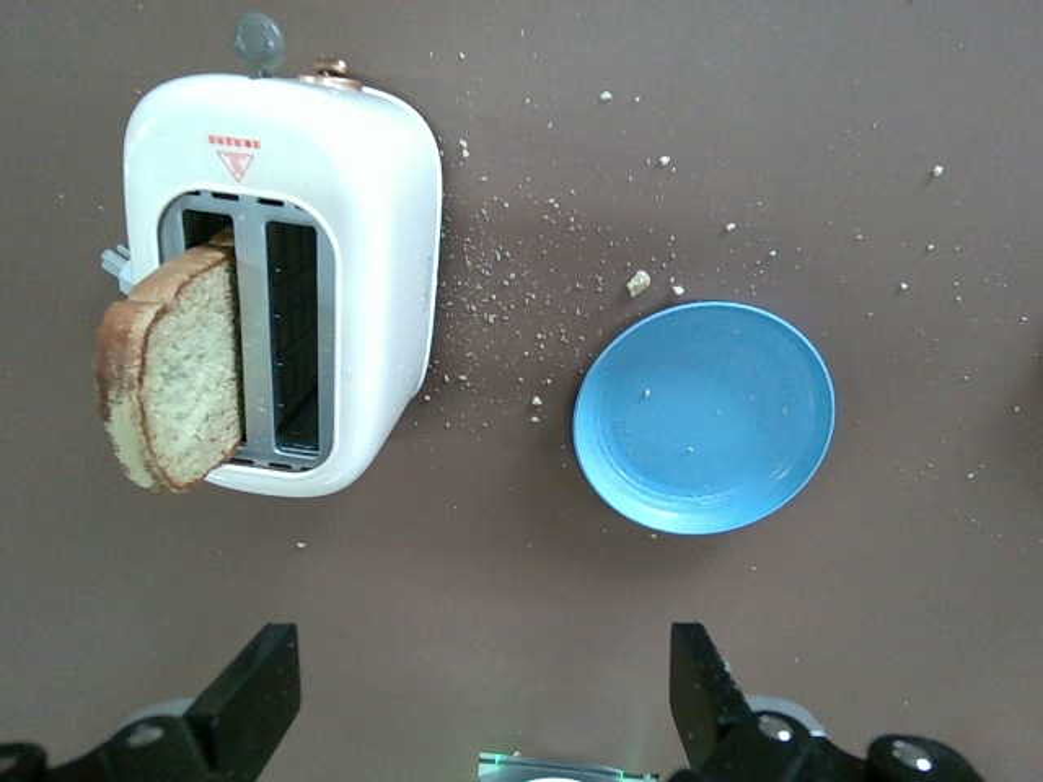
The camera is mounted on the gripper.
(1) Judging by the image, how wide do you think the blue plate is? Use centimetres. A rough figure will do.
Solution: 20 cm.
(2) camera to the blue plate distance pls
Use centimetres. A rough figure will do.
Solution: 50 cm.
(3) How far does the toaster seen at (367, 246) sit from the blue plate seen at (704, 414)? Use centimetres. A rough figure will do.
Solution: 30 cm.
